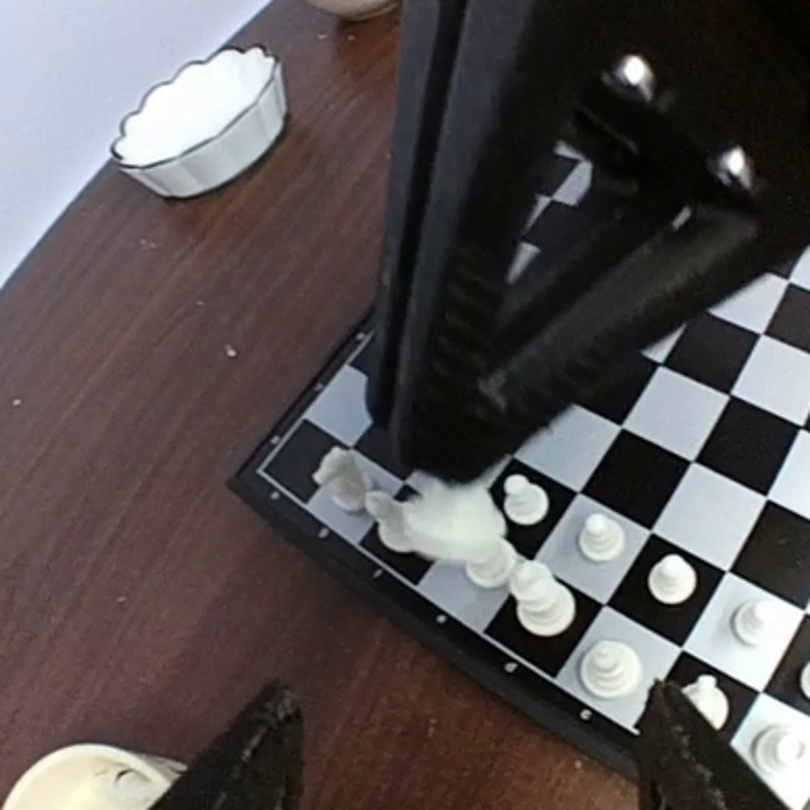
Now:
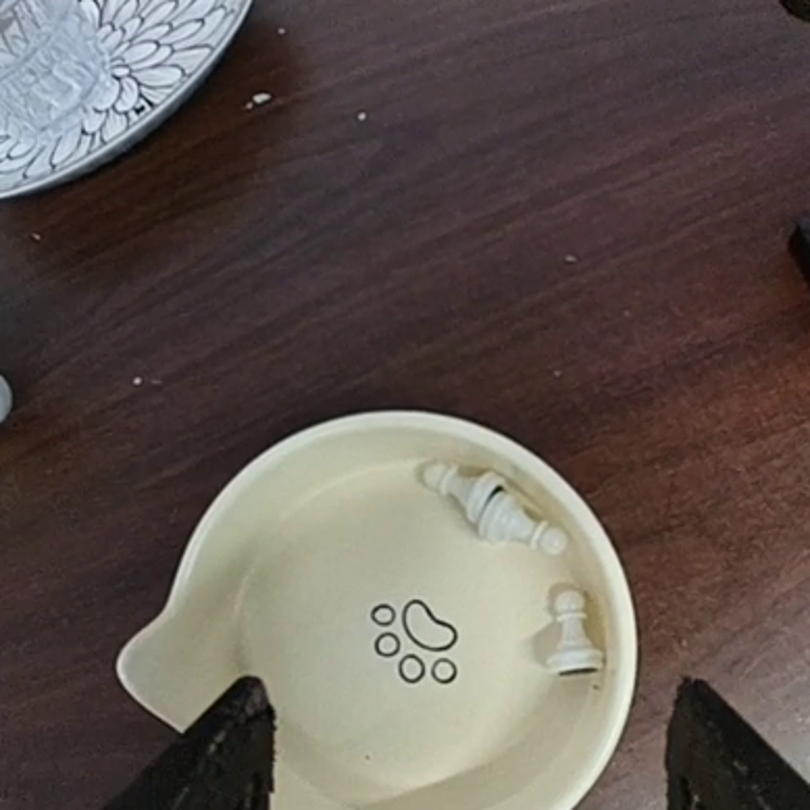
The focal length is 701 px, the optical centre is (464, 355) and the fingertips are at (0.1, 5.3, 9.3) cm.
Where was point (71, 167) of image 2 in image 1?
out of view
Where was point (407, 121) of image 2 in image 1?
[12, 562]
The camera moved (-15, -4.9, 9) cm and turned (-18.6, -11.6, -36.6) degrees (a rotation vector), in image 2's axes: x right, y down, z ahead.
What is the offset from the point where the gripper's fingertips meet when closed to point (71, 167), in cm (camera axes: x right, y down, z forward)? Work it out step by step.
Same point in image 1: out of view, so can't triangulate
Depth by eye ≈ 25.2 cm
Right of the camera ≈ -16.2 cm
Down from the camera ≈ -7.8 cm
Offset = (right, down, depth) − fingertips = (-16.2, -7.8, 25.2) − (0.1, 5.3, 9.3) = (-16.3, -13.1, 15.9) cm
Between the fingers? no
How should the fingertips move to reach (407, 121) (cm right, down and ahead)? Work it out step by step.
Same point in image 1: (12, 562)
Lens distortion: too large to triangulate
Depth by eye ≈ 28.4 cm
Right of the camera ≈ -2.4 cm
Down from the camera ≈ -9.9 cm
Offset = (right, down, depth) − fingertips = (-2.4, -9.9, 28.4) − (0.1, 5.3, 9.3) = (-2.5, -15.2, 19.1) cm
Between the fingers? no
